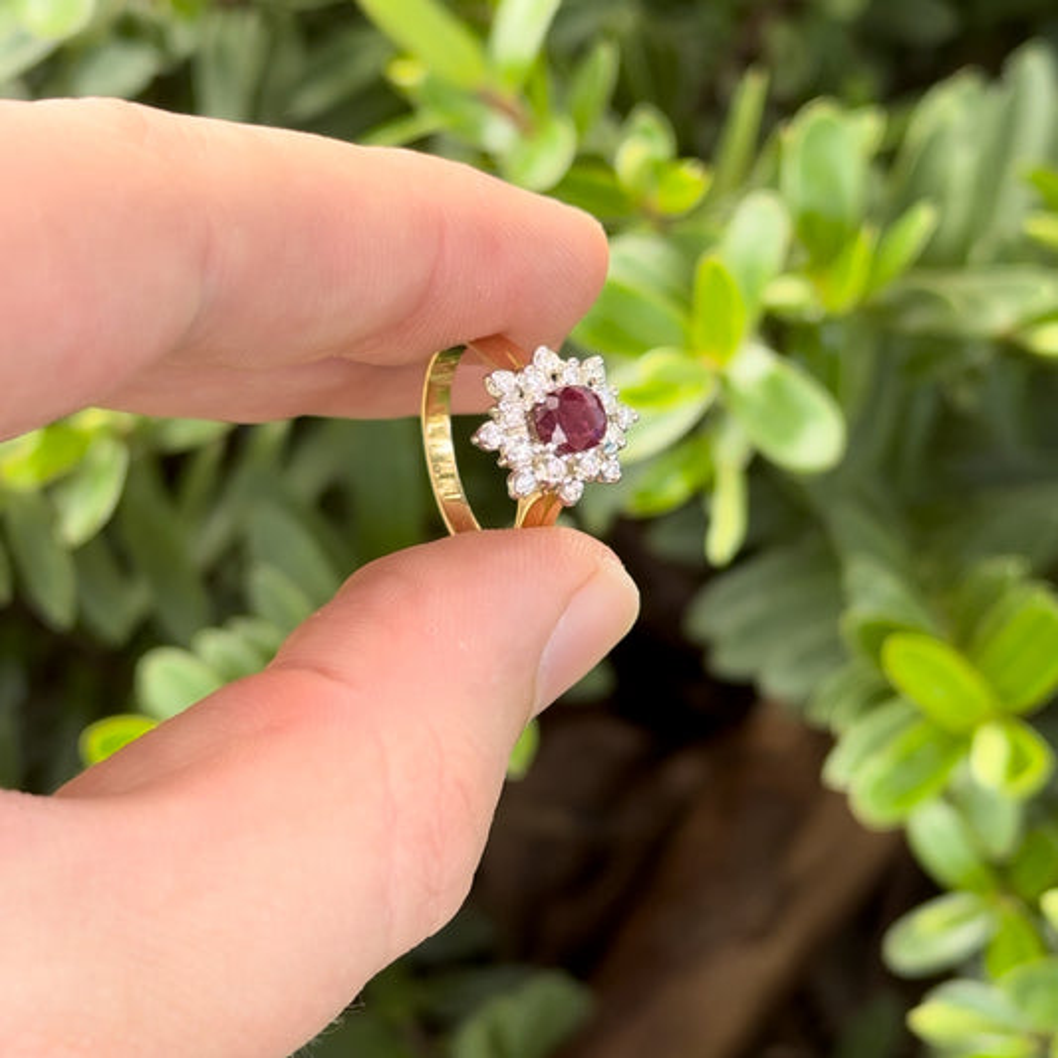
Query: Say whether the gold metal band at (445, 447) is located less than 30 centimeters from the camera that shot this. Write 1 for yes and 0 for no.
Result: 1
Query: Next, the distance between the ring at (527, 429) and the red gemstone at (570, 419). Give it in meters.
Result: 0.004 meters
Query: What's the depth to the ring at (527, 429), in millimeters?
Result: 198 millimeters
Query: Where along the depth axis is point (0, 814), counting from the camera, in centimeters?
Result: 16.0 centimeters
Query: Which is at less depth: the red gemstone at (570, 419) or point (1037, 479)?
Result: The red gemstone at (570, 419)
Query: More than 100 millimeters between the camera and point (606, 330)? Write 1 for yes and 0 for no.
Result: 1
